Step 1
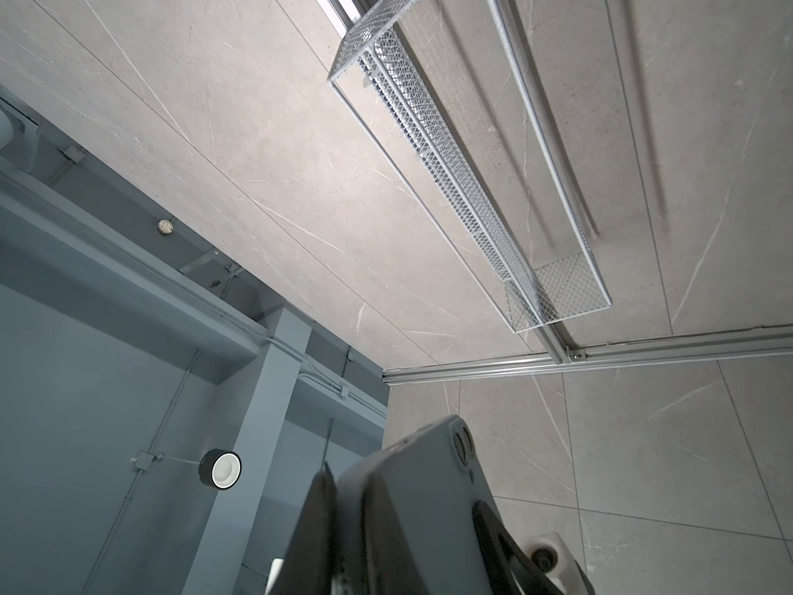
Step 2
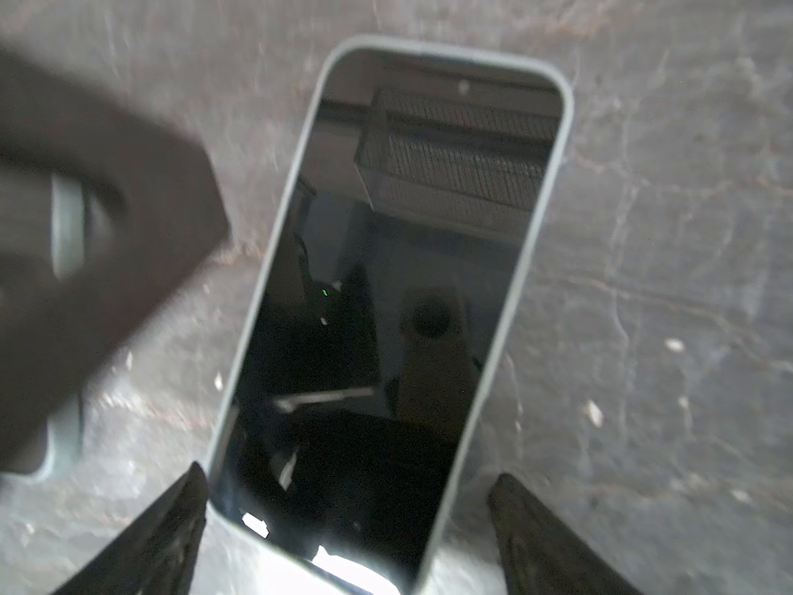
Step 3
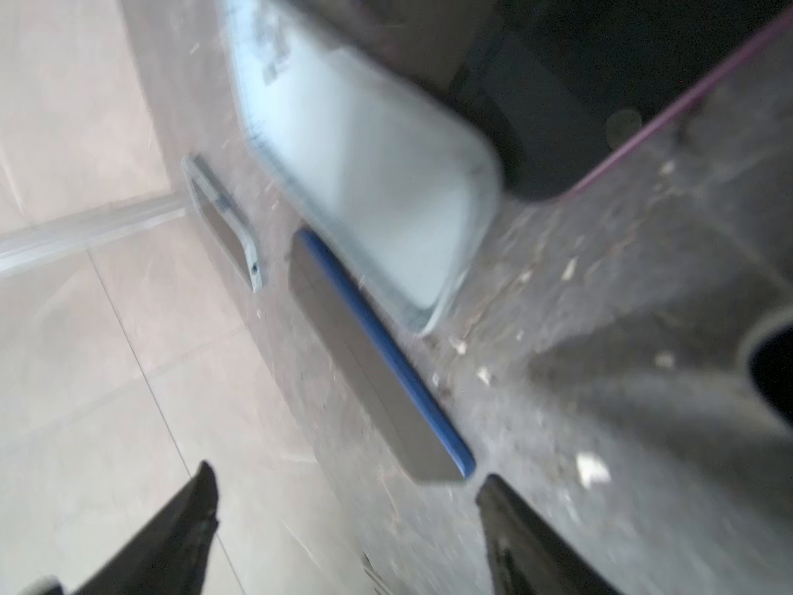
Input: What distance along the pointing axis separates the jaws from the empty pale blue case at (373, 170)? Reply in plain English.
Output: The empty pale blue case at (373, 170): 7.2 cm.
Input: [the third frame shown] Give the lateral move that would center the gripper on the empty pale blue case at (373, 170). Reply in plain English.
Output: My estimate is 1.1 cm to the right.
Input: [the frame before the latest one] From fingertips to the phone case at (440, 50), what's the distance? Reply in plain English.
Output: It's 13.2 cm.
